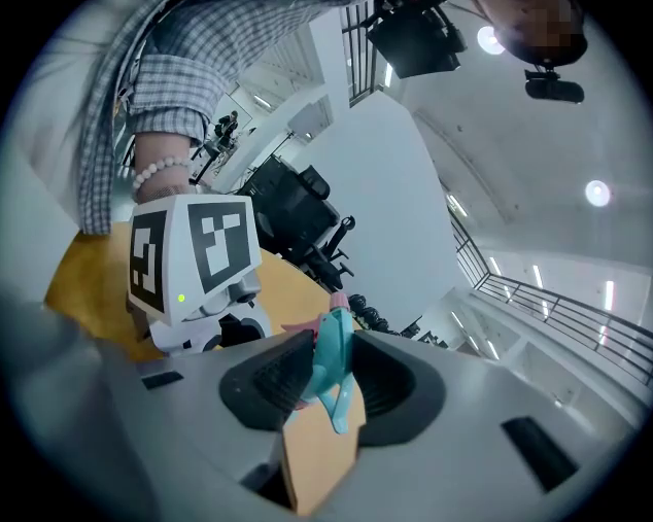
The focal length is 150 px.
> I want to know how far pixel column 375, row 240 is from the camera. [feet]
8.2ft
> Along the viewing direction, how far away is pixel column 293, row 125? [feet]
5.4ft
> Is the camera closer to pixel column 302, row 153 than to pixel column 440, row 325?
yes
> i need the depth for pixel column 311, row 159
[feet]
7.9ft
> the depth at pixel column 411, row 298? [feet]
8.5ft
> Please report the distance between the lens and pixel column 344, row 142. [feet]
7.6ft
